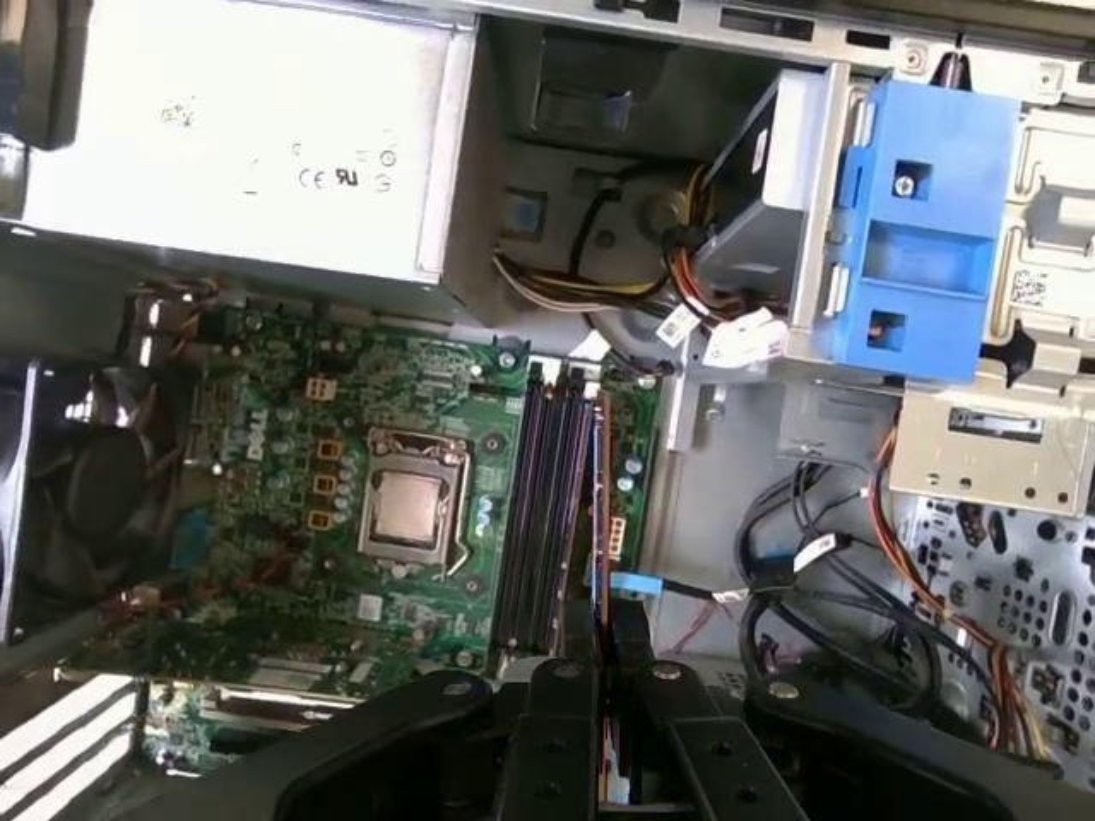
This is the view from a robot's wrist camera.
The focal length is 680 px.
Input: what is distance of the CPU socket to the camera
Report lengths in cm. A rough figure will do. Use a full sentence.
Output: Measured from the camera, the CPU socket is 35 cm away.
Input: what is distance of the blue drive bracket to the camera
Report lengths in cm. A rough figure will do. Use a full sentence.
Output: Measured from the camera, the blue drive bracket is 19 cm away.
Input: How wide is the CPU socket from the gripper's point of view (cm)? A rough figure will do. Use a full sentence.
Output: The width across the CPU socket works out to 5 cm.
Input: how far is it the blue drive bracket at (x=921, y=192) to the CPU socket at (x=416, y=479)
Report lengths in cm. A rough figure will do. Use a full sentence.
Output: The distance of the blue drive bracket at (x=921, y=192) from the CPU socket at (x=416, y=479) is about 25 cm.
Input: If you measured the blue drive bracket with a tape, what would you get along its longest side (cm)? A rough figure will do. Use a full sentence.
Output: At its longest, the blue drive bracket measures roughly 8 cm.
Input: Looking at the blue drive bracket, how wide is it (cm)? A rough figure will do. Use a full sentence.
Output: To grasp the blue drive bracket, the gripper must open about 4 cm.
